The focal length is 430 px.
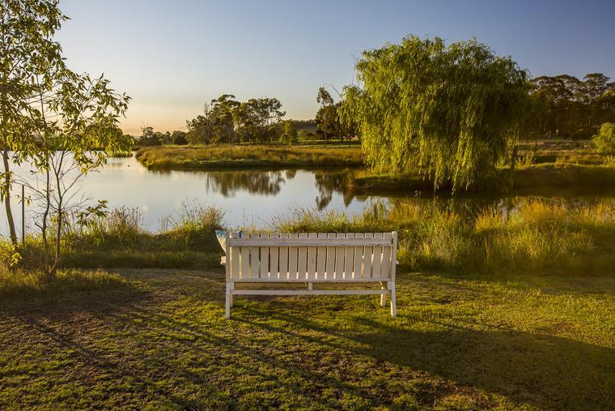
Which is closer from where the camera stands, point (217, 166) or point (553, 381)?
point (553, 381)

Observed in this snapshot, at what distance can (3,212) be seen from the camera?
17.3 m

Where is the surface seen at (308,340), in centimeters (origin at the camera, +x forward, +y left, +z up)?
(470, -1, -143)

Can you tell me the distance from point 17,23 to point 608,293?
30.8 feet

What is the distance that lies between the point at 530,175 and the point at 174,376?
2630cm

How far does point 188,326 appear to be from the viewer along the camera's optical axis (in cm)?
506

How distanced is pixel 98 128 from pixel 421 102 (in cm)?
1286

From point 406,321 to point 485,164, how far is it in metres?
13.5

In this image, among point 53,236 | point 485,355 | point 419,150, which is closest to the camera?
point 485,355

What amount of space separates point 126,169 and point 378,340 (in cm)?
4212

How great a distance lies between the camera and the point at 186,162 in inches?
1712

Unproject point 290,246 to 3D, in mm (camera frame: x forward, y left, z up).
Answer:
(5308, 201, -488)

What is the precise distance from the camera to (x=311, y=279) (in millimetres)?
5474

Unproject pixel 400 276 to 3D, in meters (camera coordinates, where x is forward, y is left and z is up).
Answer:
(7.57, -1.62, -1.21)

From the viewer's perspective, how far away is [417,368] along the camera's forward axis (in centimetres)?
406

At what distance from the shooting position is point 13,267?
7.23m

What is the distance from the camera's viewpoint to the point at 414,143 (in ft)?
56.6

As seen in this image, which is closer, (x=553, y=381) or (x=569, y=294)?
(x=553, y=381)

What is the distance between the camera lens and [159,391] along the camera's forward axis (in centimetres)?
364

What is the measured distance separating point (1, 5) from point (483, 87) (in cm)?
1479

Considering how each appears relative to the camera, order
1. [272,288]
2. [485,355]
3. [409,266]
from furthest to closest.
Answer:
1. [409,266]
2. [272,288]
3. [485,355]

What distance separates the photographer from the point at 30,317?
523cm
